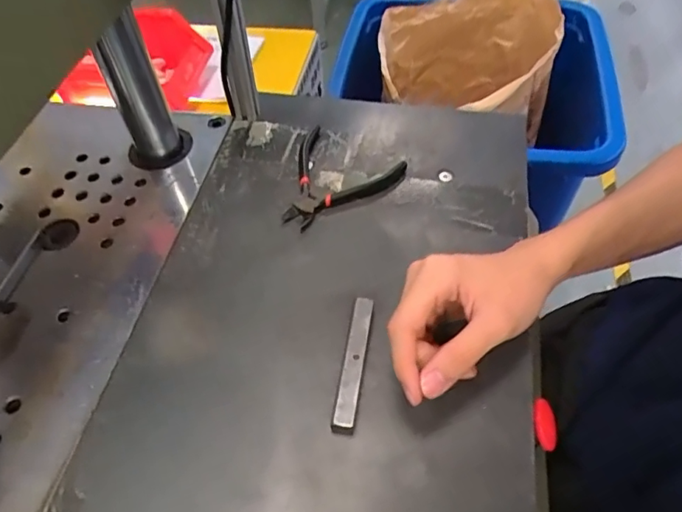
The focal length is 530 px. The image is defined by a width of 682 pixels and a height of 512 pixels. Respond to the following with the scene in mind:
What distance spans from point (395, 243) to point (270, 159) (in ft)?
0.524

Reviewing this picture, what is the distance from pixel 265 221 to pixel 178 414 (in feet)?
0.608

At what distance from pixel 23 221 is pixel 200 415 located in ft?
0.879

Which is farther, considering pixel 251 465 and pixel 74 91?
pixel 74 91

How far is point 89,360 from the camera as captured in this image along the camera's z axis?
39.6 centimetres

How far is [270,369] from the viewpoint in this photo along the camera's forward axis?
1.279ft

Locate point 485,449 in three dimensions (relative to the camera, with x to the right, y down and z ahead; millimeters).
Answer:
(94, 126, 346)

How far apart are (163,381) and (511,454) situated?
242 mm

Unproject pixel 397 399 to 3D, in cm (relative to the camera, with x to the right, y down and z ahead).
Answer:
(3.9, 10.0, 37.1)

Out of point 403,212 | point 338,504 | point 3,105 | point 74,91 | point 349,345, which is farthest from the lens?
point 3,105

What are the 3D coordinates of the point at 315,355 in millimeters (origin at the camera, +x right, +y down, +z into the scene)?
(-19, 74, 396)

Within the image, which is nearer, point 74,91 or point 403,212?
point 403,212

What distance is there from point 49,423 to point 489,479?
29.7 centimetres

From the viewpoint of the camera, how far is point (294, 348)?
0.401 m

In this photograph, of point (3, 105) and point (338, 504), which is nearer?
point (338, 504)

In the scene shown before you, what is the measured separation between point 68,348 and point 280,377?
0.166m

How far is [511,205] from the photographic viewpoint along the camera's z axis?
0.474 metres

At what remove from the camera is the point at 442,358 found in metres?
0.320

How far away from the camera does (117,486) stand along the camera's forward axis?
1.102 ft

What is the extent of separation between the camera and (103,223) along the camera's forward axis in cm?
48.2

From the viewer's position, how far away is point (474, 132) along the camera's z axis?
1.772 feet

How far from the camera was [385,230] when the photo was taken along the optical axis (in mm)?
470

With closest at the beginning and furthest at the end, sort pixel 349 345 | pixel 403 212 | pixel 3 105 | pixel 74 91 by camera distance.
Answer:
pixel 349 345, pixel 403 212, pixel 74 91, pixel 3 105
